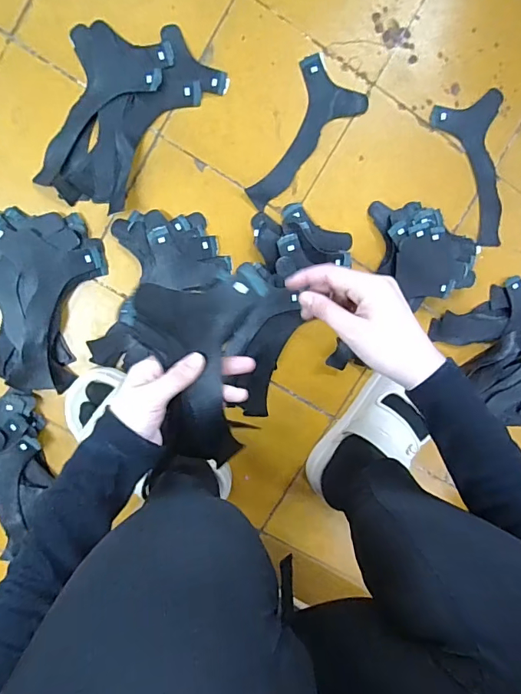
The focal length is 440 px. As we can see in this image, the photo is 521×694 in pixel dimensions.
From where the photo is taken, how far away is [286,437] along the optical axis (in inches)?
25.45

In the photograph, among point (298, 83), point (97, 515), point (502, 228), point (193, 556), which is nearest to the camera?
point (193, 556)

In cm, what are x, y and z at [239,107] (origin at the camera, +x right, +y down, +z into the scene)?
(-2.7, -30.1, 55.9)

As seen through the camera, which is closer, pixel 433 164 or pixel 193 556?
pixel 193 556

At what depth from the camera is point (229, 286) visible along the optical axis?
351 mm

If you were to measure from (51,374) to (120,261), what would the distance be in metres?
0.172

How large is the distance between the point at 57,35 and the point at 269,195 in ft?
1.012

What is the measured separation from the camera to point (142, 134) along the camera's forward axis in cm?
54.5

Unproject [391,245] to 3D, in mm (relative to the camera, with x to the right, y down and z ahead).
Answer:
(175, -135, 599)

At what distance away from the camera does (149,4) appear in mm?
527

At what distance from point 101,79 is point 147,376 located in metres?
0.397

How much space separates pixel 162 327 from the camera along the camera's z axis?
0.347 metres

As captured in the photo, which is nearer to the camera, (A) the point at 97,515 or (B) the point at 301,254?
(A) the point at 97,515

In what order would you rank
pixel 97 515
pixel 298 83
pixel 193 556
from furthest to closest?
pixel 298 83 > pixel 97 515 > pixel 193 556

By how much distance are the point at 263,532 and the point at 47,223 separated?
51.4cm

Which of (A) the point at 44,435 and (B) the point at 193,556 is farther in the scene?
(A) the point at 44,435

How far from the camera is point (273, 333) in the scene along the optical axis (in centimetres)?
60.3

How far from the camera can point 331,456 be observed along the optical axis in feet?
1.971

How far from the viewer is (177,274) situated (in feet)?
1.863

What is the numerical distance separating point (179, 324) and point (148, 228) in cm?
25.6

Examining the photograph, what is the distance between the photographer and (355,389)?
634 mm

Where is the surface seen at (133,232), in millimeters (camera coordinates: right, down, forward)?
(-162, -146, 563)

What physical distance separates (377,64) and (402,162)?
0.407 ft
